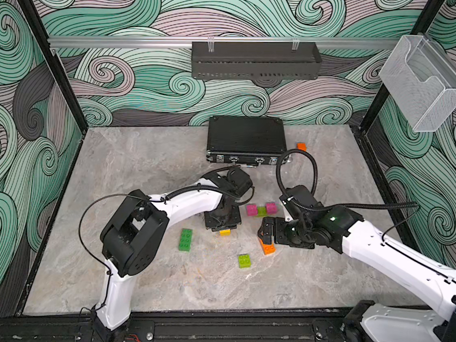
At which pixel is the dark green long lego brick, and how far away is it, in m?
(186, 237), 0.910 m
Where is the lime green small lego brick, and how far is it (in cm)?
(244, 260), 86.3 cm
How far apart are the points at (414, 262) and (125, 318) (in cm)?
57.3
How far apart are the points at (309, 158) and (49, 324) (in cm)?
80.8
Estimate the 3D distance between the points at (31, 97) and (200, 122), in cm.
62.2
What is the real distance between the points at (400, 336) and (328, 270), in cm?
30.9
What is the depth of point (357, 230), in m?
0.543
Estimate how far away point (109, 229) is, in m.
0.535
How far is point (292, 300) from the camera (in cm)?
80.9
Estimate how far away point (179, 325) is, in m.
0.780
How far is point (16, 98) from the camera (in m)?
0.853
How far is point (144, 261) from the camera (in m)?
0.515
